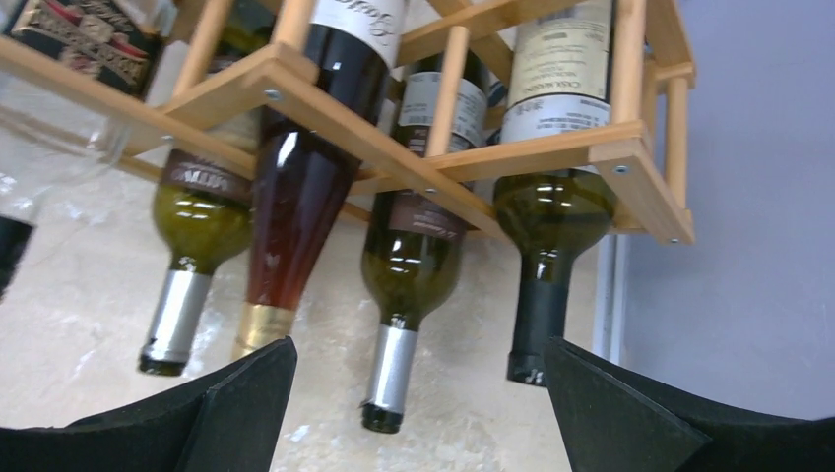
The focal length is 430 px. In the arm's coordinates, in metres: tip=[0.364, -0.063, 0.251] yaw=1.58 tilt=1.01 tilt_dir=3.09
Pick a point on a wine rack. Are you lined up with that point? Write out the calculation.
Wine rack: pixel (271, 79)
Spot straight below the gripper: (396, 353)
Offset right in the image: about -0.058 m
Offset up in the image: about 0.102 m
Image right, in the arm's axes = (cos(yaw), sin(yaw)) = (cos(1.58), sin(1.58)) = (-0.009, 1.000)
Image up, in the arm's axes = (-sin(yaw), cos(yaw)) = (-1.000, -0.009)
Move = offset right * image right + offset up * image up = -0.058 * (-0.009, 1.000) + 0.102 * (-1.000, -0.009) = (-0.101, -0.059) m
Goal = tip + move = (0.364, -0.063) + (-0.101, -0.059) = (0.263, -0.122) m
Length of the move = sqrt((-0.101)^2 + (-0.059)^2) = 0.117 m
Lined up (within 0.02 m)? 0.117 >= 0.02, so no
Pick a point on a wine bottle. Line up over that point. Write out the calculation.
Wine bottle: pixel (416, 233)
Spot straight below the gripper: (396, 353)
Offset right in the image: about 0.011 m
Offset up in the image: about 0.078 m
Image right, in the arm's axes = (cos(yaw), sin(yaw)) = (cos(1.58), sin(1.58)) = (-0.009, 1.000)
Image up, in the arm's axes = (-sin(yaw), cos(yaw)) = (-1.000, -0.009)
Move = offset right * image right + offset up * image up = 0.011 * (-0.009, 1.000) + 0.078 * (-1.000, -0.009) = (-0.078, 0.010) m
Goal = tip + move = (0.364, -0.063) + (-0.078, 0.010) = (0.286, -0.053) m
Length of the move = sqrt((-0.078)^2 + 0.010^2) = 0.079 m
Lined up to begin with (within 0.02 m)? 0.079 >= 0.02, so no
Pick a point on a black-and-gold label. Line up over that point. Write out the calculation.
Black-and-gold label: pixel (82, 31)
Spot straight below the gripper: (396, 353)
Offset right in the image: about -0.179 m
Offset up in the image: about 0.171 m
Image right, in the arm's axes = (cos(yaw), sin(yaw)) = (cos(1.58), sin(1.58)) = (-0.009, 1.000)
Image up, in the arm's axes = (-sin(yaw), cos(yaw)) = (-1.000, -0.009)
Move = offset right * image right + offset up * image up = -0.179 * (-0.009, 1.000) + 0.171 * (-1.000, -0.009) = (-0.169, -0.181) m
Goal = tip + move = (0.364, -0.063) + (-0.169, -0.181) = (0.195, -0.244) m
Length of the move = sqrt((-0.169)^2 + (-0.181)^2) = 0.248 m
Lined up to begin with (within 0.02 m)? 0.248 >= 0.02, so no
